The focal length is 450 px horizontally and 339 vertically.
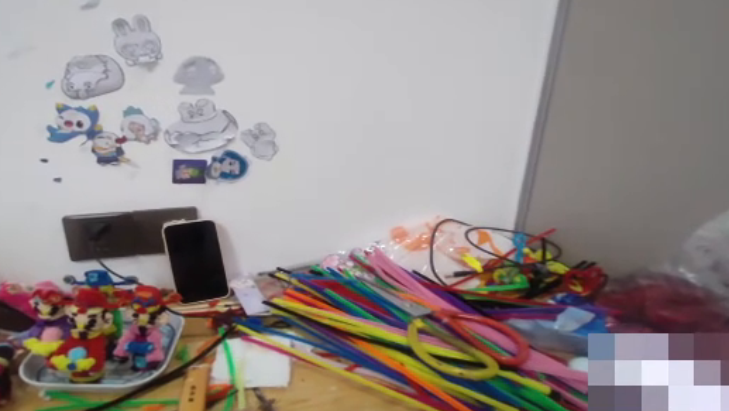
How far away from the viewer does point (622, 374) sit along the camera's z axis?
0.516 meters

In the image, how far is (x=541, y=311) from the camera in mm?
591

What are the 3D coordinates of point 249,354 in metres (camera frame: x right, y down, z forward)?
(-0.128, 0.210, 0.487)

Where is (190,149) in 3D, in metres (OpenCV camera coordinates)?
(-0.227, -0.097, 0.541)

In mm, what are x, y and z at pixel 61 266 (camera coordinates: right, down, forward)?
(-409, 111, 548)

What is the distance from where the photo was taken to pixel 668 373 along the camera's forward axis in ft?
1.606

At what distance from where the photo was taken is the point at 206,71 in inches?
19.95

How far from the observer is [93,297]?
1.313 feet

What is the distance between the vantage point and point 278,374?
1.539ft

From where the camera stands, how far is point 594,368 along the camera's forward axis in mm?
530

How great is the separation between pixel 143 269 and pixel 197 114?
31.1cm

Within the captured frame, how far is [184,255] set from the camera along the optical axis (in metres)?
0.568

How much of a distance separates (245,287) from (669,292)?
482 millimetres

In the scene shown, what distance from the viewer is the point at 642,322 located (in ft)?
1.891
